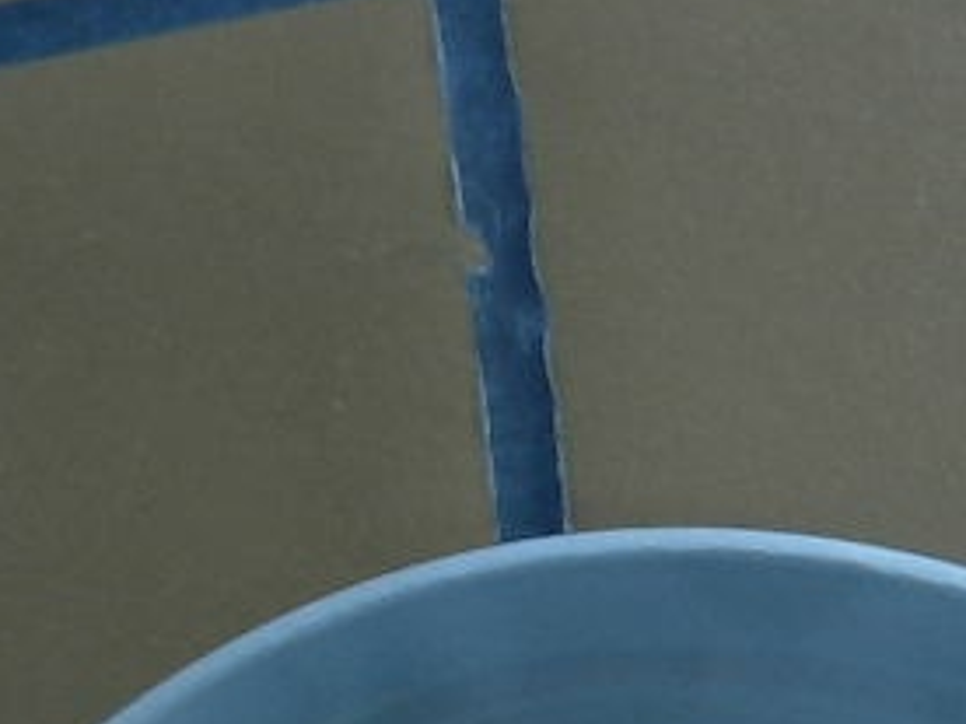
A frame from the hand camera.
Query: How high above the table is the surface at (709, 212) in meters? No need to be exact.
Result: ~0.00 m
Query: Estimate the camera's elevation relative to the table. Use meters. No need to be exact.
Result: ~0.19 m
